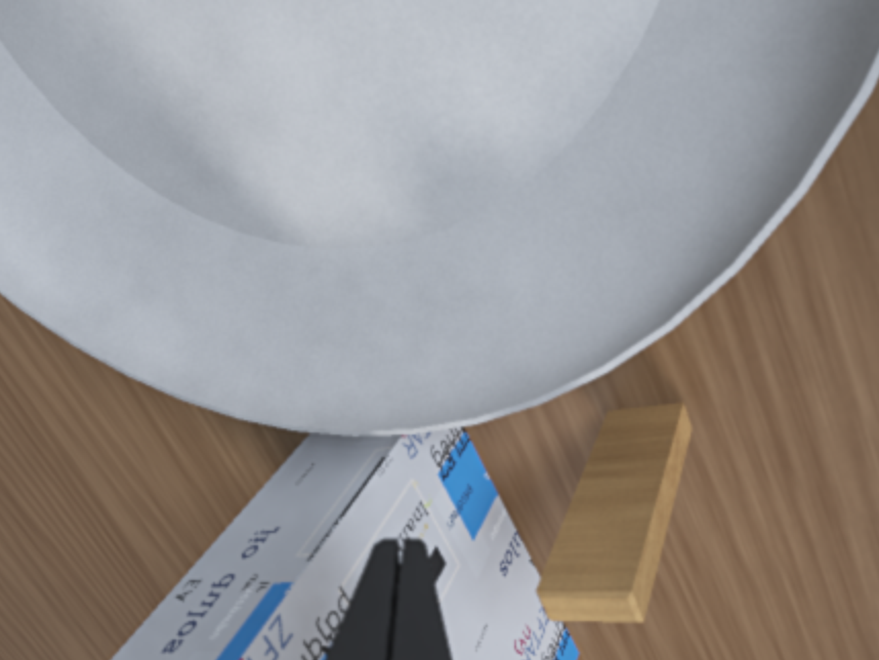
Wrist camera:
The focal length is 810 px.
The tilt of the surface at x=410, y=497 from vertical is 0 deg.
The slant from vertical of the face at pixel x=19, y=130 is 66 deg.
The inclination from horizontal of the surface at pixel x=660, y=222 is 33 deg.
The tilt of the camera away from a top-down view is 39 deg.
